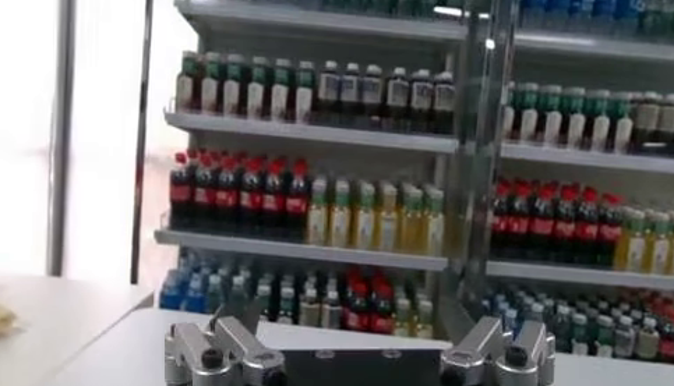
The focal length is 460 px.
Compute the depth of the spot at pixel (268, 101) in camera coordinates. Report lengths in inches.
roughly 55.9 in

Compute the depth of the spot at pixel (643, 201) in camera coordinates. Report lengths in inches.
roughly 67.0 in

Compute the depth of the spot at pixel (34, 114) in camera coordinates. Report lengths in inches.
roughly 79.4 in

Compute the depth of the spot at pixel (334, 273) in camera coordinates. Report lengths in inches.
roughly 63.7 in

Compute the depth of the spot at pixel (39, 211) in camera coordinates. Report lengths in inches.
roughly 80.4 in

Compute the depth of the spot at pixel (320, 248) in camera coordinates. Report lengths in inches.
roughly 54.3 in

